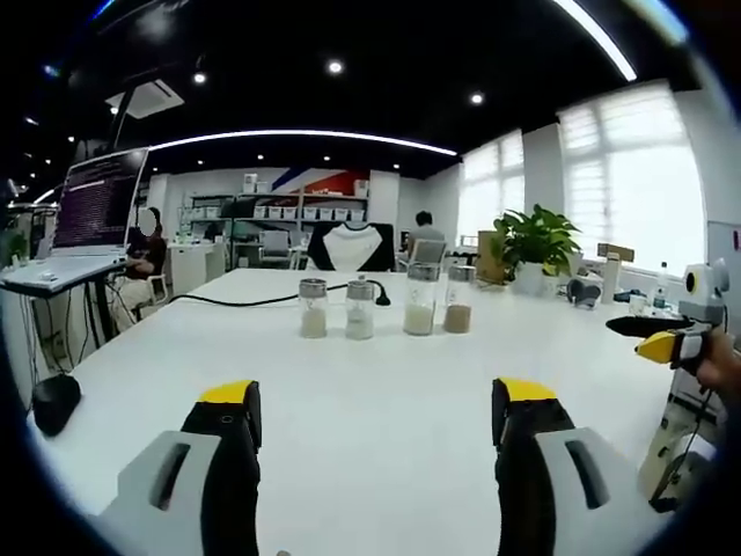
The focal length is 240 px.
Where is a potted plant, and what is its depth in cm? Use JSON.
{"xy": [526, 242], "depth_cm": 80.9}
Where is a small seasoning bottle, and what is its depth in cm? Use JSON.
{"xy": [423, 275], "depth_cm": 40.2}
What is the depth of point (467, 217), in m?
3.98
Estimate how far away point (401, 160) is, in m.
5.16
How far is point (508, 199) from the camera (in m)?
2.94
